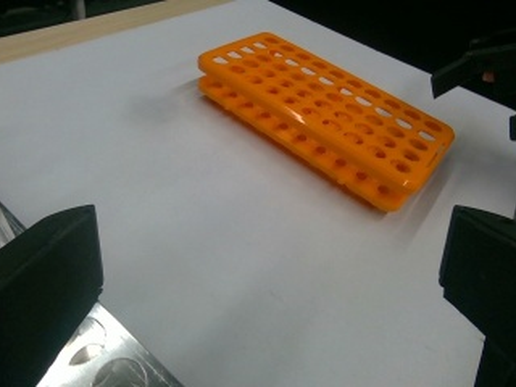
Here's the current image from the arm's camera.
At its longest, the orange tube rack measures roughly 24.0 cm.
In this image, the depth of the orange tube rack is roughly 30.3 cm.
